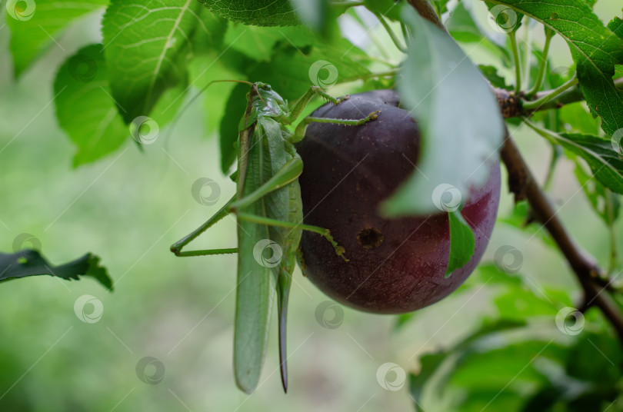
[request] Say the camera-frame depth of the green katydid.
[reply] Approximately 0.14 m
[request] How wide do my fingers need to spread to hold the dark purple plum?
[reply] Approximately 0.04 m
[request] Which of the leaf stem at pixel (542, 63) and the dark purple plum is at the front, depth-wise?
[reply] The dark purple plum
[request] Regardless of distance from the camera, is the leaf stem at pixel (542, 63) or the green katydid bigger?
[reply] The green katydid
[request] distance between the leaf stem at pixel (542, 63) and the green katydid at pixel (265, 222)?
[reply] Approximately 0.07 m
